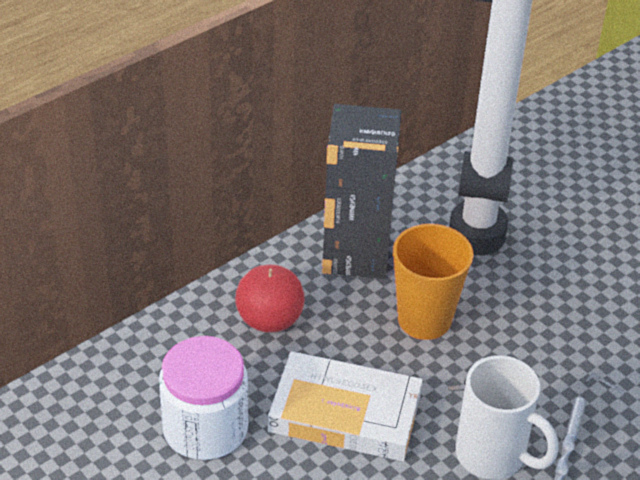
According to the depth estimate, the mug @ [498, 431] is 4.6 feet from the camera.
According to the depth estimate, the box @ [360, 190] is 5.1 feet from the camera.
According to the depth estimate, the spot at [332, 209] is 5.2 feet from the camera.
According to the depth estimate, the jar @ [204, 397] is 4.5 feet from the camera.
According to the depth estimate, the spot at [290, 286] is 5.0 feet from the camera.
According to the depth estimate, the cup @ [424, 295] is 5.0 feet from the camera.
